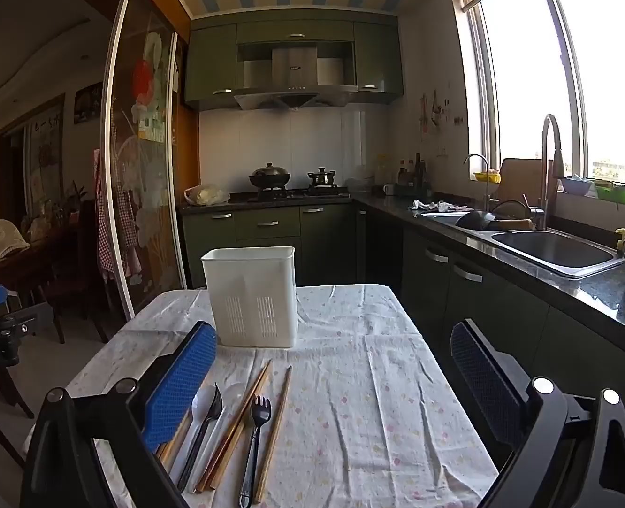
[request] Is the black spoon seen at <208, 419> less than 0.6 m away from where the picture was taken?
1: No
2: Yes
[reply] 2: Yes
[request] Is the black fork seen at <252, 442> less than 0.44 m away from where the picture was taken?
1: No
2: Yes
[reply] 2: Yes
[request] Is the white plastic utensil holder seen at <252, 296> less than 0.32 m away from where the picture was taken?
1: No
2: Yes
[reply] 1: No
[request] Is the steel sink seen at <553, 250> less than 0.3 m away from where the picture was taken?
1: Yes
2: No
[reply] 2: No
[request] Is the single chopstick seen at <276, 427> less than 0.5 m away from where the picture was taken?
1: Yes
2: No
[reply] 1: Yes
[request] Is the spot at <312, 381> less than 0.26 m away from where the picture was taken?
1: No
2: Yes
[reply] 1: No
